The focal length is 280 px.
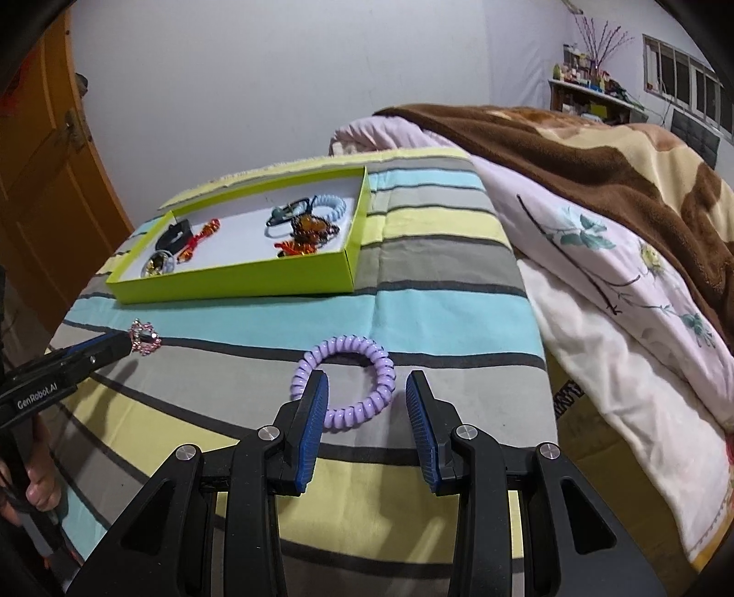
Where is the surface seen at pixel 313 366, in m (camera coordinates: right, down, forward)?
(-0.028, 0.031, 0.147)

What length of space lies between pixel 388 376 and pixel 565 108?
7.873ft

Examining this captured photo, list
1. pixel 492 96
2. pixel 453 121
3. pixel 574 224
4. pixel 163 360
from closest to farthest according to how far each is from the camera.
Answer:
1. pixel 163 360
2. pixel 574 224
3. pixel 453 121
4. pixel 492 96

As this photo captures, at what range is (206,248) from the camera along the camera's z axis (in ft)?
0.867

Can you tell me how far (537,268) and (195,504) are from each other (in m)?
0.398

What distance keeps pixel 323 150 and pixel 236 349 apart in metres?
1.326

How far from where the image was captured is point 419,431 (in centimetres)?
9.2

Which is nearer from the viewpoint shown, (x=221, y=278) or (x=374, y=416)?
(x=374, y=416)

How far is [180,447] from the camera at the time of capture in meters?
0.064

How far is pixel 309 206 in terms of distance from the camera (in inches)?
9.72

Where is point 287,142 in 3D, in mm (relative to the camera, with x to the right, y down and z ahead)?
(-363, -782, 1128)

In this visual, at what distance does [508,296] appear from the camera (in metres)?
0.162

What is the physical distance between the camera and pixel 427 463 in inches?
2.91

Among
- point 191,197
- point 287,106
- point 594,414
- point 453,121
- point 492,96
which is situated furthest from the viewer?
point 492,96

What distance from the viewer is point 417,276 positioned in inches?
7.16

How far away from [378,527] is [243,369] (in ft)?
0.380

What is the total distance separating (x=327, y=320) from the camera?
0.172 meters

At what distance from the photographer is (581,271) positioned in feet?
0.873

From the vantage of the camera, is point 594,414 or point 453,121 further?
point 453,121

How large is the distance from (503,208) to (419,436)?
0.349 m

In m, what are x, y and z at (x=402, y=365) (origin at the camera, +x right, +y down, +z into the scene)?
(0.019, 0.029, 0.142)

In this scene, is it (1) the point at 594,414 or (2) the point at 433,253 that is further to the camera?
(1) the point at 594,414

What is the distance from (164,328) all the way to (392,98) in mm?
1461
